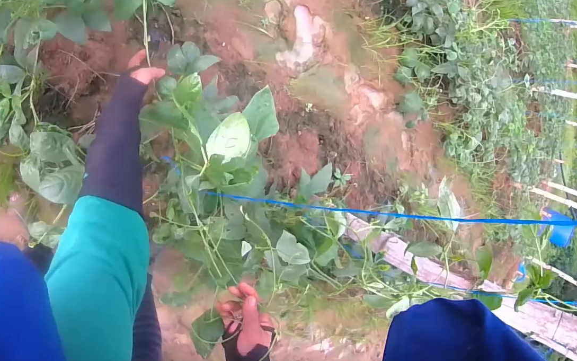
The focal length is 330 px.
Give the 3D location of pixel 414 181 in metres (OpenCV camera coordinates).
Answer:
(0.680, 0.019, 1.668)

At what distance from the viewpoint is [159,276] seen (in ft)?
3.132

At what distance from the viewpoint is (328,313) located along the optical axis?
150.1 cm

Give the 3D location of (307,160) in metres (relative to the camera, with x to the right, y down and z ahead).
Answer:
(0.060, -0.064, 1.052)

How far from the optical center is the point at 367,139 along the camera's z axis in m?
1.403

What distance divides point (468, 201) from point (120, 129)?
2.616 meters

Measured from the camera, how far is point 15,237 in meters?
0.695

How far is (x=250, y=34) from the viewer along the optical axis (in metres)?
0.940

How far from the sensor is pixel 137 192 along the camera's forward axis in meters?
0.385

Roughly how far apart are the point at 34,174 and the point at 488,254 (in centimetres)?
76.9

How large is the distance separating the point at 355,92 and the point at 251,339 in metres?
1.110

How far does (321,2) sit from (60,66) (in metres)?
0.886

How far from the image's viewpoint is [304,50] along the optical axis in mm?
1074

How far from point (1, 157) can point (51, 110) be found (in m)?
0.231

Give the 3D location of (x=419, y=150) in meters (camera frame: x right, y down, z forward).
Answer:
(0.702, -0.141, 1.642)

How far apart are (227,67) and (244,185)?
50.6 cm

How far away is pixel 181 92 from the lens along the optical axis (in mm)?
520

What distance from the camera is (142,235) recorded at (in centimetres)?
33.3
